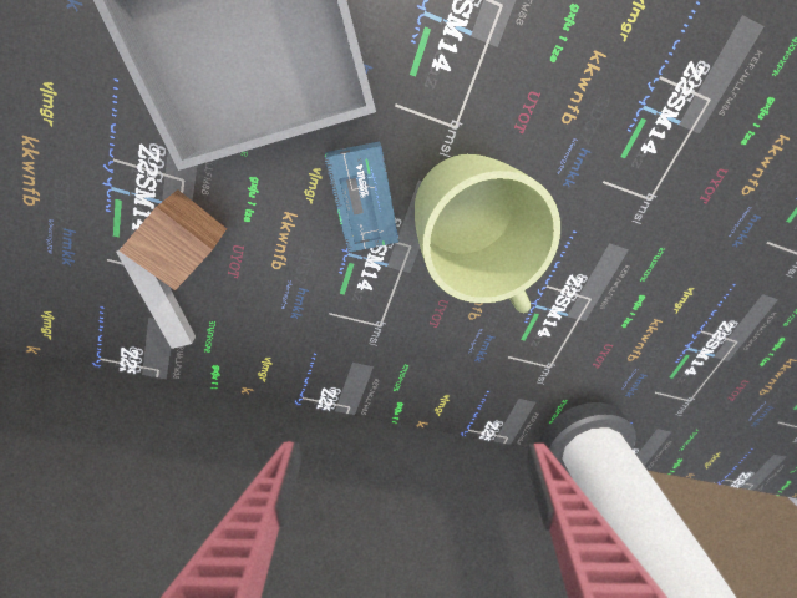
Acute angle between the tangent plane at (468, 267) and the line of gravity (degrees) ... 4°
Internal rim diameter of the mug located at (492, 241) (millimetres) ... 75 mm
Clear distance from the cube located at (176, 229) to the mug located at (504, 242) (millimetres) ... 132 mm
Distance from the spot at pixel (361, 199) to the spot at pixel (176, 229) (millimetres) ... 119 mm
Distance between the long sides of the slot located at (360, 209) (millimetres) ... 19 mm
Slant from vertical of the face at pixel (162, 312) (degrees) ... 90°
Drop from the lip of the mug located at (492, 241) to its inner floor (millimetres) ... 64 mm
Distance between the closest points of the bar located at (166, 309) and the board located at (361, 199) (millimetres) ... 138 mm
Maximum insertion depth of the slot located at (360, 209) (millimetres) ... 4 mm
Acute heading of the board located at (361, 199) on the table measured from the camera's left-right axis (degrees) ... 80°
